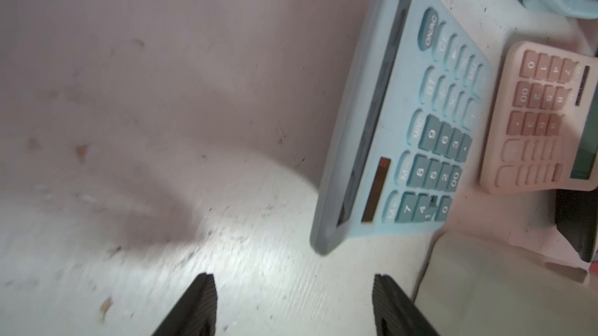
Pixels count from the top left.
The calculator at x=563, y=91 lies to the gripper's right.
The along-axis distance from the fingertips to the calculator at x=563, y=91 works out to 14.3 cm.
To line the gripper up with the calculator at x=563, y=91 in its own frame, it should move 21.8 cm to the right and 3.8 cm up.
